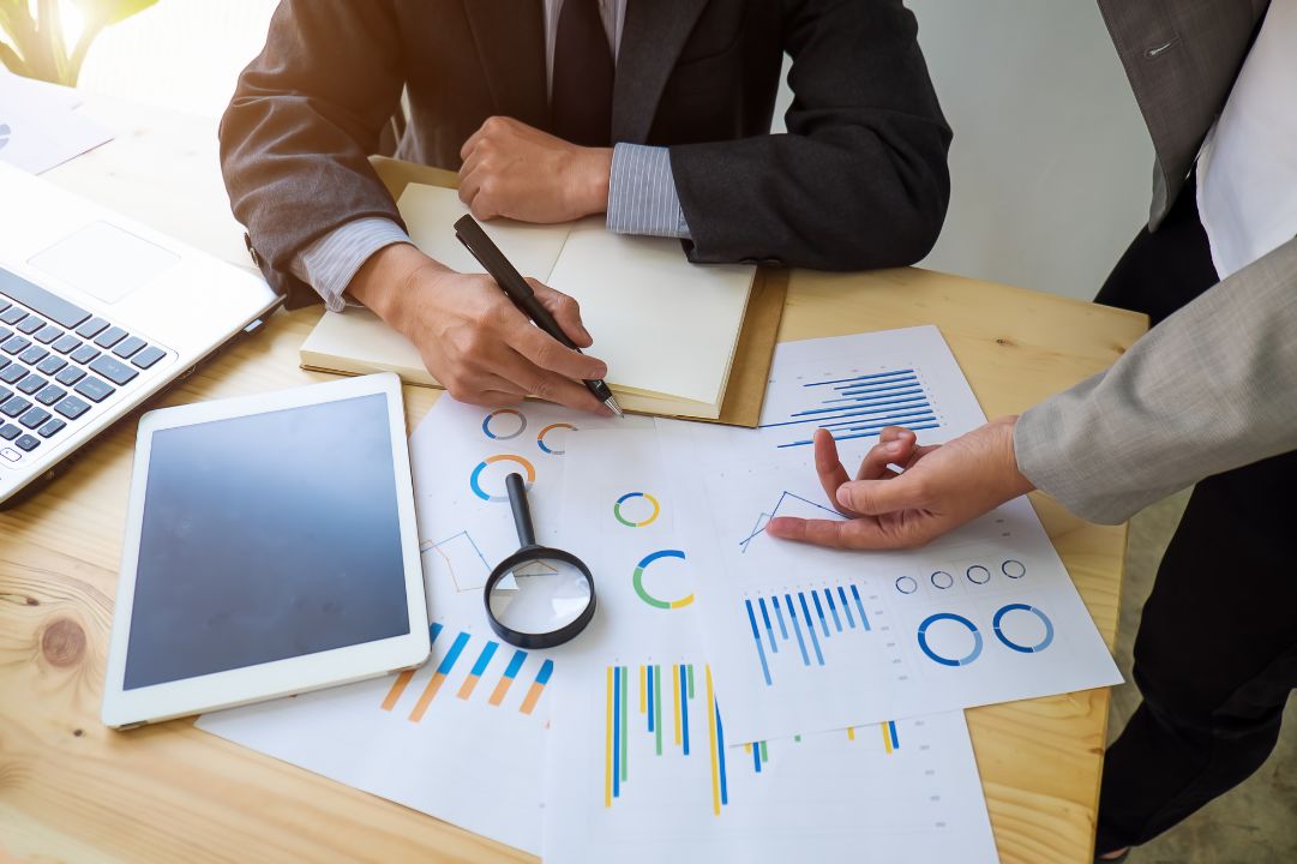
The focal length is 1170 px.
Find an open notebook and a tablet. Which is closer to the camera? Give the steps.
Open notebook: at (612, 292), depth ≈ 80.9 cm
Tablet: at (266, 553), depth ≈ 65.4 cm
Compare the depths: 65.4 < 80.9
Closer: tablet
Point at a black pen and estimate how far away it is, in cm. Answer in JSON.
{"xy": [523, 293], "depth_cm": 74.3}
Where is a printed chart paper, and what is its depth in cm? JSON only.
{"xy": [868, 600], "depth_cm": 64.6}
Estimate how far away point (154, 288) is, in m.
0.802
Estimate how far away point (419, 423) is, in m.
0.743
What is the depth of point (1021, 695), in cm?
60.7
